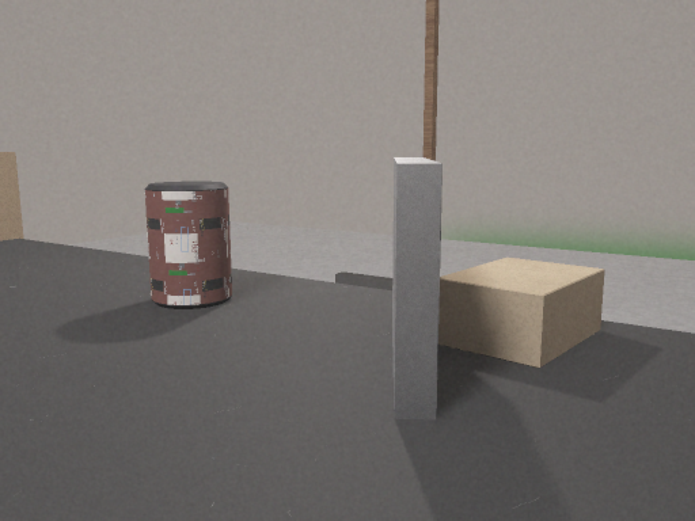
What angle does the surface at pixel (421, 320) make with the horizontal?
Approx. 90 degrees
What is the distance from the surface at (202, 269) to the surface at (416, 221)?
Approx. 290 millimeters
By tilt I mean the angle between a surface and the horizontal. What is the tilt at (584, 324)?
Approx. 90 degrees
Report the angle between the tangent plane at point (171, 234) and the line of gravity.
Approx. 0 degrees
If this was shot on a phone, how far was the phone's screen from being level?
Approx. 80 degrees
